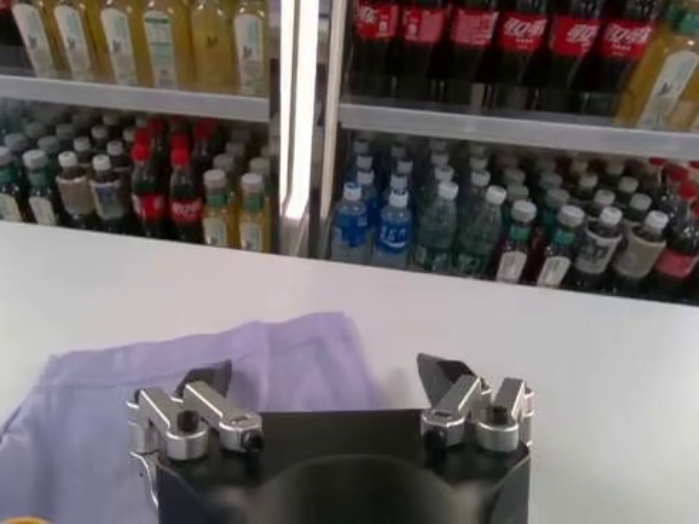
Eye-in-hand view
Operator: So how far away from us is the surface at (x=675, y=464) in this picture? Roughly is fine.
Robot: 20 centimeters
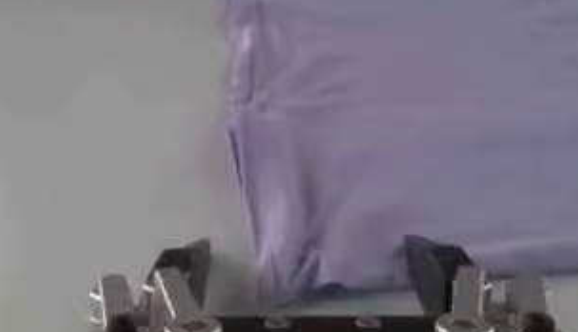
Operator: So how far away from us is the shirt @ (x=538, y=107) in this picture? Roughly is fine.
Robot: 33 centimeters
